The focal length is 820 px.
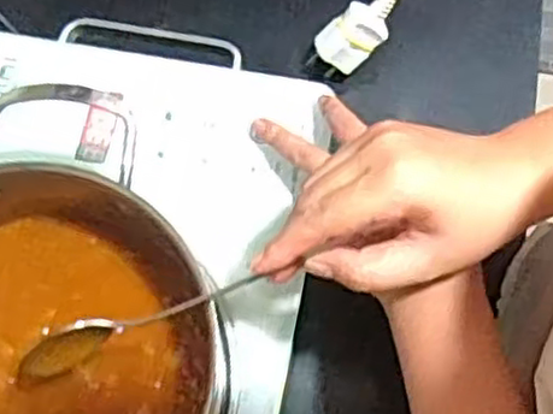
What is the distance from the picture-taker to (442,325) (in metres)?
0.411

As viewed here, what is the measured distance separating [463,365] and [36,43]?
0.364 meters

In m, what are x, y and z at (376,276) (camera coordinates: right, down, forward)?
(0.048, 0.033, 0.390)

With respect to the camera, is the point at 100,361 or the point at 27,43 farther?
the point at 27,43

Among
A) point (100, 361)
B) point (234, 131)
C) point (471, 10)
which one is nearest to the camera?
point (100, 361)

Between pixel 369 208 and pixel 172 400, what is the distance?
184 mm

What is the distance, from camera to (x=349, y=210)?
1.225ft

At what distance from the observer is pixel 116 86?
562 millimetres

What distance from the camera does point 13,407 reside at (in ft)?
1.578

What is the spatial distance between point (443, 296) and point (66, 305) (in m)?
0.225

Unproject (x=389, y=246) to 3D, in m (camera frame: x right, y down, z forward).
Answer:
(0.054, 0.018, 0.389)

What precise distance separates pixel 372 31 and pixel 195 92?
0.134 metres

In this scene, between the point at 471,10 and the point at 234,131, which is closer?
the point at 234,131

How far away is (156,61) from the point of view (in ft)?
1.849

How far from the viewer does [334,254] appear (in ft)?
1.291

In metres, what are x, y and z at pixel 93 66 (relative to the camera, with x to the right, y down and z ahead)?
(-0.126, -0.097, 0.567)

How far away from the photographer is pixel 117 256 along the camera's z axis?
505 millimetres

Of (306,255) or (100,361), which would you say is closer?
(306,255)

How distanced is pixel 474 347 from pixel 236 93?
242 millimetres

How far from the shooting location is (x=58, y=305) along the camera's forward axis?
0.503 meters

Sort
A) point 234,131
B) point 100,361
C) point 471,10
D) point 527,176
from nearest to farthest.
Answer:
point 527,176 → point 100,361 → point 234,131 → point 471,10

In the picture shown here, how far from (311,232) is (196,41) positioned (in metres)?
0.254

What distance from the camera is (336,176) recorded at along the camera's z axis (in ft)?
1.271
